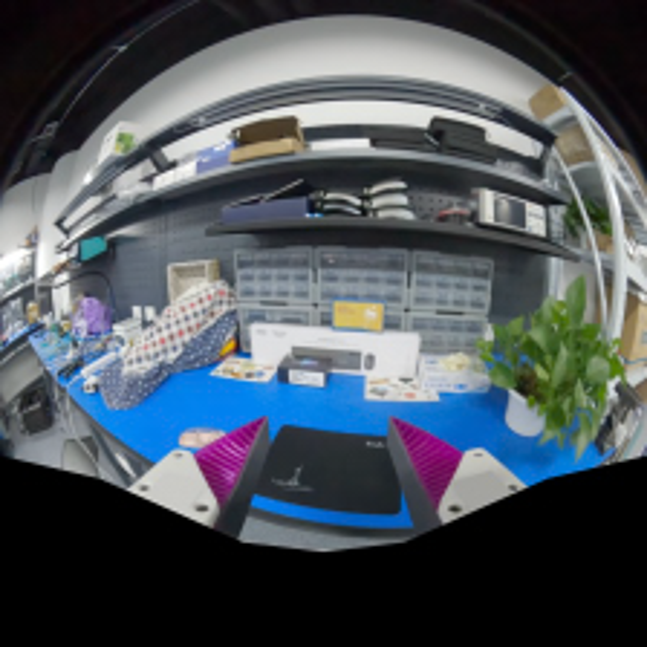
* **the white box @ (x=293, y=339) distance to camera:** 79.3 centimetres
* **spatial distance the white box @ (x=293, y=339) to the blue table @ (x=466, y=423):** 56.2 centimetres
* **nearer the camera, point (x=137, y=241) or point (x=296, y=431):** Point (x=296, y=431)
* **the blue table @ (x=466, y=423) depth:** 51.3 centimetres
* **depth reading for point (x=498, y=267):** 80.4 centimetres
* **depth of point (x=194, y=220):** 99.2 centimetres
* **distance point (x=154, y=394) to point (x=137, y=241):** 101.0 centimetres
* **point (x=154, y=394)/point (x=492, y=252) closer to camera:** Point (x=154, y=394)
